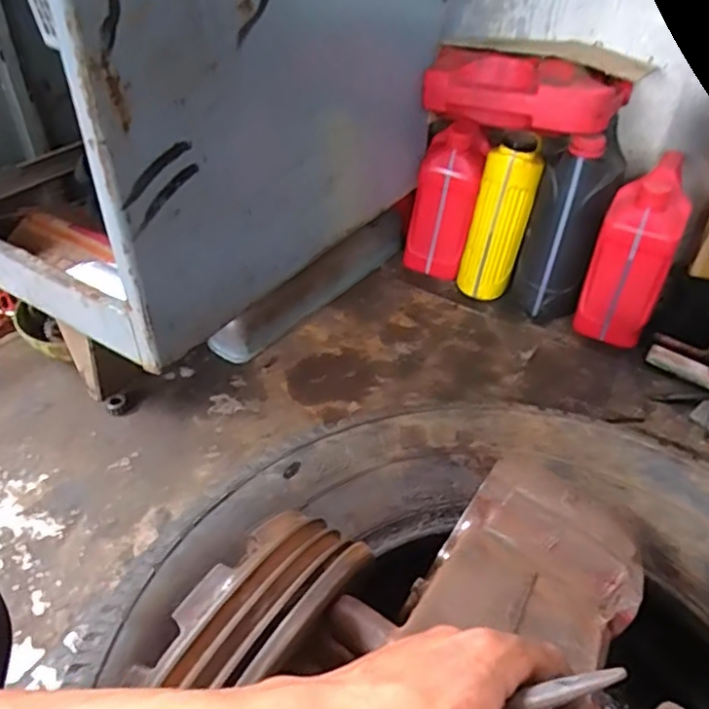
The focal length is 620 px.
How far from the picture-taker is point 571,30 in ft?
3.30

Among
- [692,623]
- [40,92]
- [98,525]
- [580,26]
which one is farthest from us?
[580,26]

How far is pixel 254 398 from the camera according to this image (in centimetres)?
93.8

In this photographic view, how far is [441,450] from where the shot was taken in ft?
2.12

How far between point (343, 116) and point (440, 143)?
261mm

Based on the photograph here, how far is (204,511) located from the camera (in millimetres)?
582

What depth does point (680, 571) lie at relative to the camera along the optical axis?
573mm

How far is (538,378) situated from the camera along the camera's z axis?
989mm

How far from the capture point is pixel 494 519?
470 millimetres

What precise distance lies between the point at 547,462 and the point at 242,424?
44.7 cm

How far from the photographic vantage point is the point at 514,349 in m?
1.04

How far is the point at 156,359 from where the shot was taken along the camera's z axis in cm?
70.8

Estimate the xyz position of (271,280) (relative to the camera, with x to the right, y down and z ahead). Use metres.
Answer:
(-0.112, -0.099, 0.839)

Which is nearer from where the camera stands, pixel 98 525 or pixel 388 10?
pixel 98 525

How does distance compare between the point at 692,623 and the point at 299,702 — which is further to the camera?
the point at 692,623

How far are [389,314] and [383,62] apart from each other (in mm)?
402

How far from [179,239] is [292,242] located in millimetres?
196

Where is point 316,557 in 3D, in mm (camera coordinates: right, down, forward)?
(-24, 125, 383)

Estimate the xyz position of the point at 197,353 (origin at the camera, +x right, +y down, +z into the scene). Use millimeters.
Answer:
(-257, -2, 1021)

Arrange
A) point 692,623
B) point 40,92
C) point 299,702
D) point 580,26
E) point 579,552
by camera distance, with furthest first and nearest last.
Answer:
point 580,26
point 40,92
point 692,623
point 579,552
point 299,702

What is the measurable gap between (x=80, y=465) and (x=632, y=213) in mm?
859

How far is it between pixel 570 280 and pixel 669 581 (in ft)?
1.95
